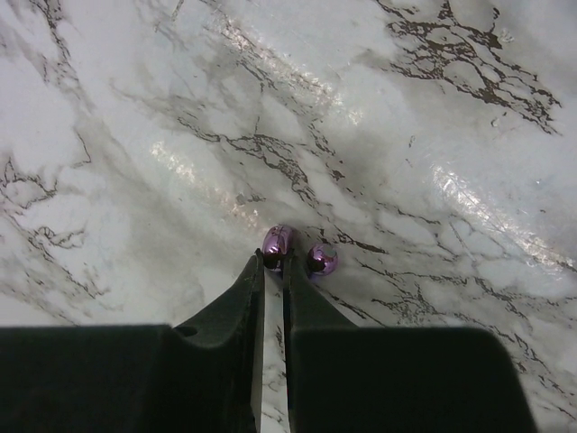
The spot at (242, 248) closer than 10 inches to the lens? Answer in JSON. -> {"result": true}
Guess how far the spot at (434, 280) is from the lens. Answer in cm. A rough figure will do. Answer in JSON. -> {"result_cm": 14}
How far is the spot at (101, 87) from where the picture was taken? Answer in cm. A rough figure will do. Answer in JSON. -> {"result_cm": 16}
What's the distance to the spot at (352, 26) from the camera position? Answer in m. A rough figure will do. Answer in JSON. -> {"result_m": 0.13}
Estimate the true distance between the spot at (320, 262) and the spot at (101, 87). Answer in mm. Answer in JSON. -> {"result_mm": 125}
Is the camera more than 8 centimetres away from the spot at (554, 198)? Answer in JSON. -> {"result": true}
